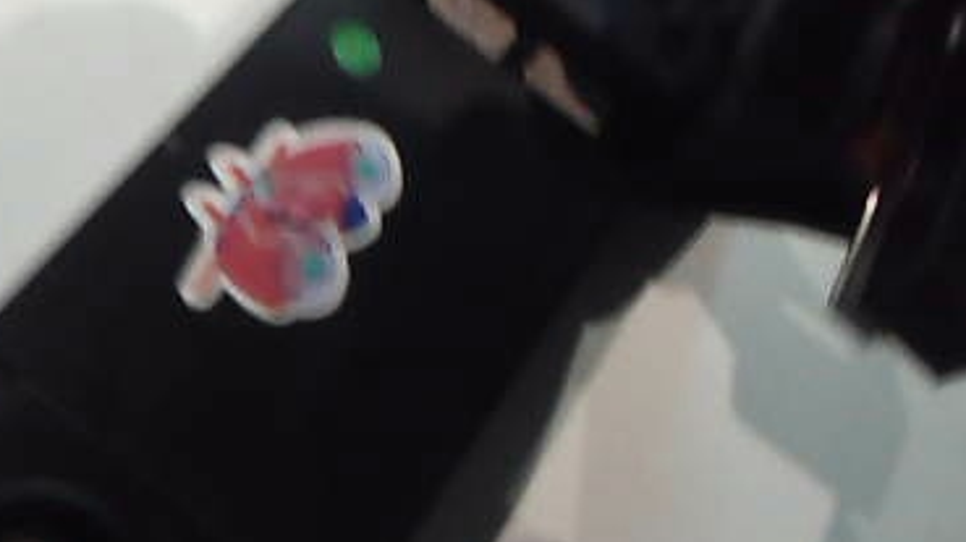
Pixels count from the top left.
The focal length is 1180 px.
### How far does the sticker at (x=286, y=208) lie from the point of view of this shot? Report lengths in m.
0.227m

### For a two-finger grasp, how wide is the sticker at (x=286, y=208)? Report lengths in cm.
3.7cm

